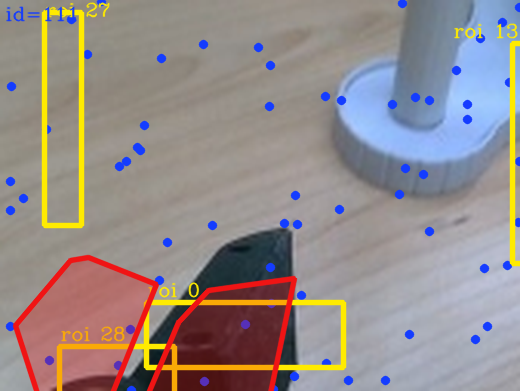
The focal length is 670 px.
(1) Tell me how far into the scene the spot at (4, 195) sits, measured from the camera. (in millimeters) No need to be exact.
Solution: 230 mm.
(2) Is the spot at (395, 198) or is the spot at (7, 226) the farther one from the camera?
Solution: The spot at (395, 198).
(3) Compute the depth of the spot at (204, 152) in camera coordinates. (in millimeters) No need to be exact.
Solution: 261 mm.
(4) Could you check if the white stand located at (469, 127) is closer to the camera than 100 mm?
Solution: No.
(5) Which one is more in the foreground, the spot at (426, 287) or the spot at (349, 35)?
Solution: The spot at (426, 287).
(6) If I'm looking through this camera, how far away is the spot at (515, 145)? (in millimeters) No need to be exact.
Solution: 293 mm.
